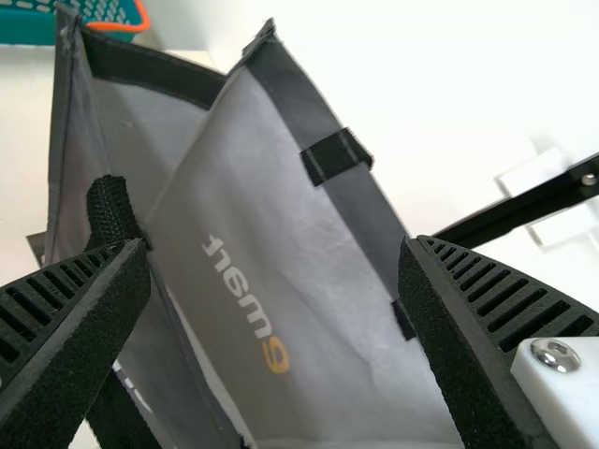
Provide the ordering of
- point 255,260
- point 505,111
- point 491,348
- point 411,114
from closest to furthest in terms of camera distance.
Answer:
point 491,348
point 255,260
point 505,111
point 411,114

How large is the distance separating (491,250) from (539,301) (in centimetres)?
46.6

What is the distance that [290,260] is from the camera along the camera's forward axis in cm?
27.1

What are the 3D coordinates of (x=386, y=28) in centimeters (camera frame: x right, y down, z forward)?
(11.9, -27.0, 50.4)

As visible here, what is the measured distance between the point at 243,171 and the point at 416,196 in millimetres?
354

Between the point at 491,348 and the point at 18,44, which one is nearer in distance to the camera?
the point at 491,348

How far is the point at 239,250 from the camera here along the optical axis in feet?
1.065

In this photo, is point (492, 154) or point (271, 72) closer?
point (271, 72)

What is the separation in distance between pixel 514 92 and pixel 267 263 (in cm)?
36.1

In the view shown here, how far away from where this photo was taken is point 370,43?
525 mm

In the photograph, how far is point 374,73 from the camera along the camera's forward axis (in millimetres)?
535

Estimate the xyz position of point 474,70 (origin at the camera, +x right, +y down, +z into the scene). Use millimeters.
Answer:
(214, -189, 448)

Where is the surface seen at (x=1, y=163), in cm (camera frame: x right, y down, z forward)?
(-39.1, -7.9, 47.6)

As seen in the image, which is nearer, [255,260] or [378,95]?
[255,260]

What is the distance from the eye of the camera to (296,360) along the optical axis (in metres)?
0.323

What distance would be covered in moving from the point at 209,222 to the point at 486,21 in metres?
0.391

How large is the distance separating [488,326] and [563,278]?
46.9 cm

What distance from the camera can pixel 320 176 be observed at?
0.241 metres

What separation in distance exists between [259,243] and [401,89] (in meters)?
0.351

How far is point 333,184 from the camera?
0.784 ft

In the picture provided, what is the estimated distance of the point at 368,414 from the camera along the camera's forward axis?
0.267 metres

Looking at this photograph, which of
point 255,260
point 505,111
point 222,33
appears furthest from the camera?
point 222,33

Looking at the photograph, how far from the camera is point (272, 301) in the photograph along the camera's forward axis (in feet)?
1.046
